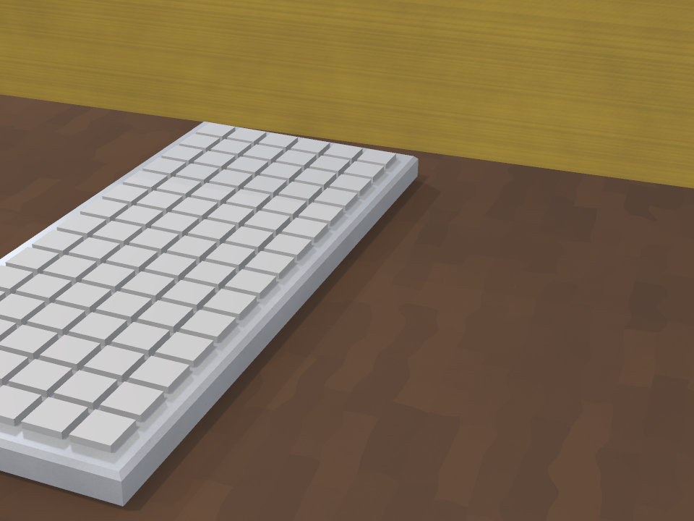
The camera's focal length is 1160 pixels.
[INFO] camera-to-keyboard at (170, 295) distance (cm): 47.4
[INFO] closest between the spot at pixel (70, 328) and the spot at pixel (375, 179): spot at pixel (70, 328)
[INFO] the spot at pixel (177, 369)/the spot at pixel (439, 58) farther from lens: spot at pixel (439, 58)
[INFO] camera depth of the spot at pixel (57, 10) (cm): 97.8
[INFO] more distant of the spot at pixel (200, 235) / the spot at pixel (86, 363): spot at pixel (200, 235)
